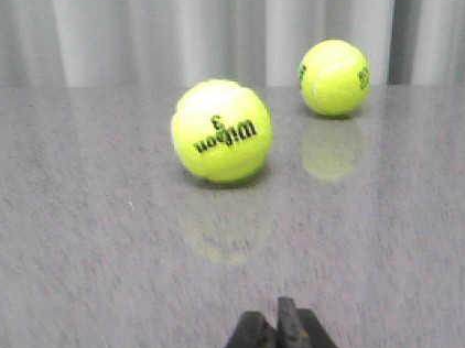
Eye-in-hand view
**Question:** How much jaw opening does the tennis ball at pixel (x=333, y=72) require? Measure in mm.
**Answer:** 65

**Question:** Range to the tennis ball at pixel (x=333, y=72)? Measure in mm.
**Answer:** 485

